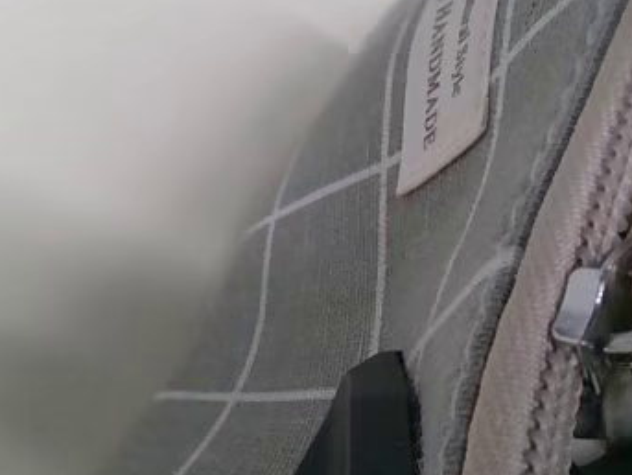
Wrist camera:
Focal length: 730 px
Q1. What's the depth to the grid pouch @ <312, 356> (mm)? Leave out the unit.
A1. 127

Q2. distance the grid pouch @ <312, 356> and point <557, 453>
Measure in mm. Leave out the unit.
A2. 68

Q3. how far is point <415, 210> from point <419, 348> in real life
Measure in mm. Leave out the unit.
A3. 39

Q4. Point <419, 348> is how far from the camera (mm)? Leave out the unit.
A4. 84

